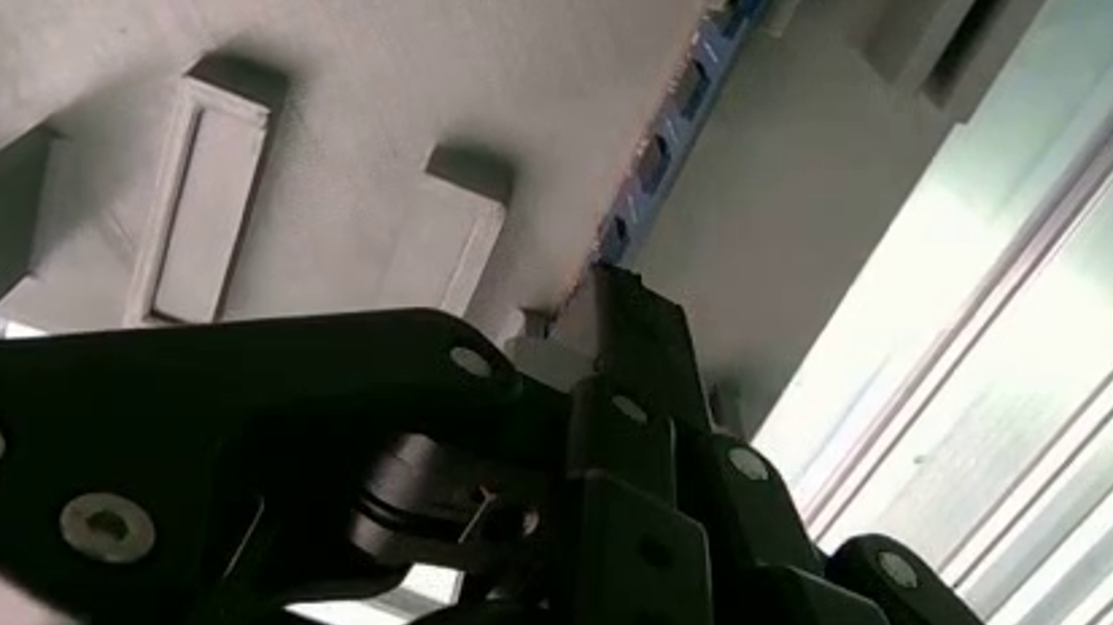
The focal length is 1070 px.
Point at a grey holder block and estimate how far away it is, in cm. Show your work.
Position in the image: (230, 98)
Endpoints: (160, 185), (248, 211)
Size in pixels = sqrt((248 - 160)**2 + (211 - 185)**2) = 92 px
Real size ~ 1.7 cm
Depth = focal length * real size / size in pixels = 1070 * 1.7 / 92 = 19.8 cm
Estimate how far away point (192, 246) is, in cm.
21.4
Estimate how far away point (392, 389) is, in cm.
10.3
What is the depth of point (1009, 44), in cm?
17.3
